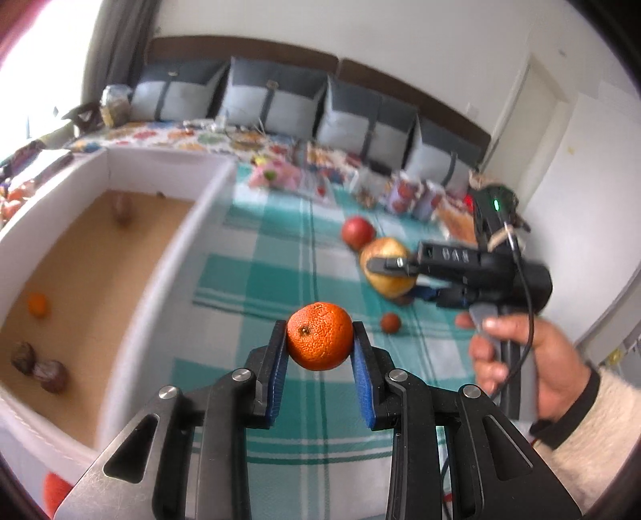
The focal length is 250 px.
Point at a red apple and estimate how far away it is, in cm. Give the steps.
Position in the image: (357, 232)
Edge pixels: (346, 243), (368, 221)
Apparent size = √((368 − 346)² + (243 − 221)²) = 31 px
Physical size ≈ 5.8 cm
Depth = focal length × physical size / apparent size = 250 × 5.8 / 31 = 46.8 cm
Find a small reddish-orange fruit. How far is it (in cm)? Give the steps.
Position in the image: (319, 331)
Edge pixels: (287, 338), (352, 334)
Apparent size = √((352 − 287)² + (338 − 334)²) = 65 px
Physical size ≈ 2.9 cm
Depth = focal length × physical size / apparent size = 250 × 2.9 / 65 = 11.2 cm
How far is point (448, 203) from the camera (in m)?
1.282
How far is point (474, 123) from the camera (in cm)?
140.0
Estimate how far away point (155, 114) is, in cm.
97.3
